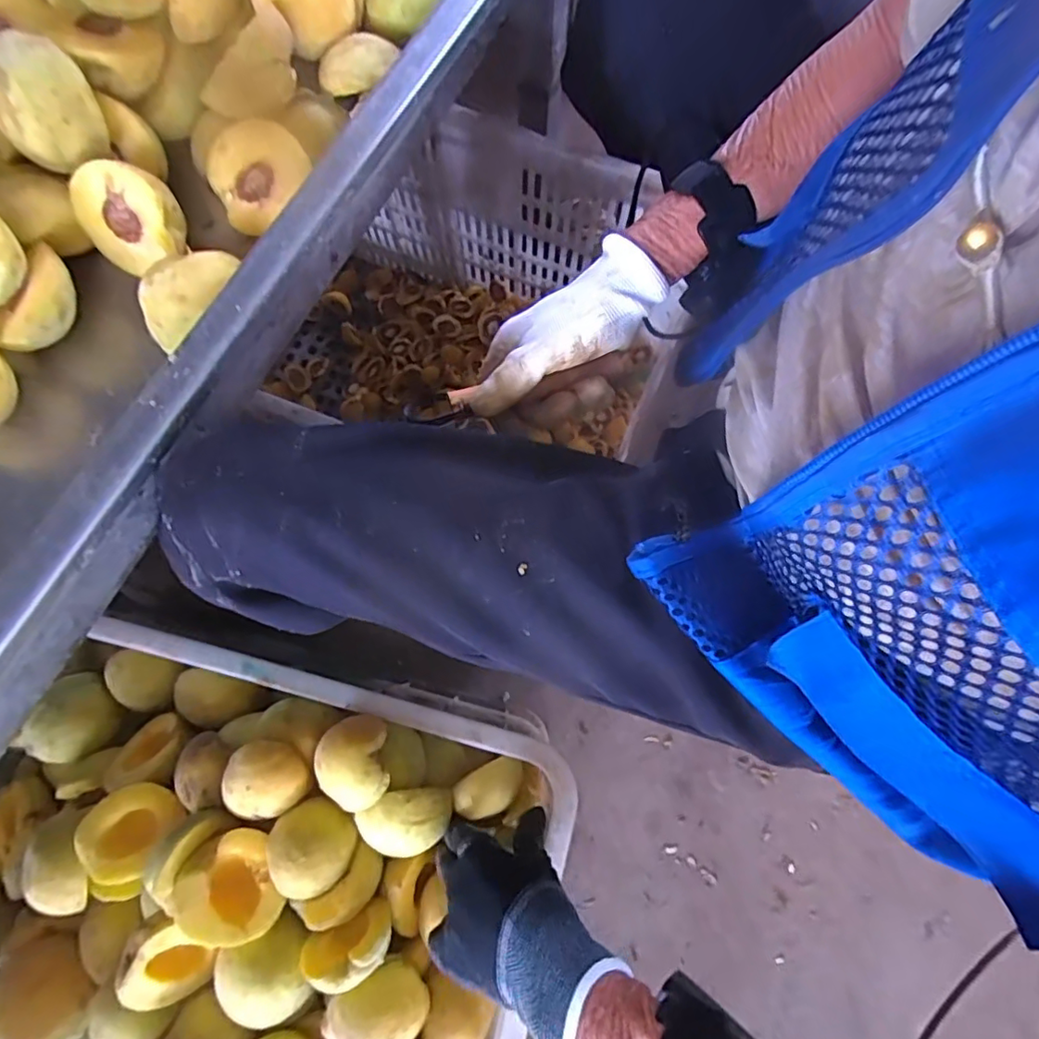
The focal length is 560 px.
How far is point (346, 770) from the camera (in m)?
0.378
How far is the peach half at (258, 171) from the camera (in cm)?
35.4
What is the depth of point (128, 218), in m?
0.333
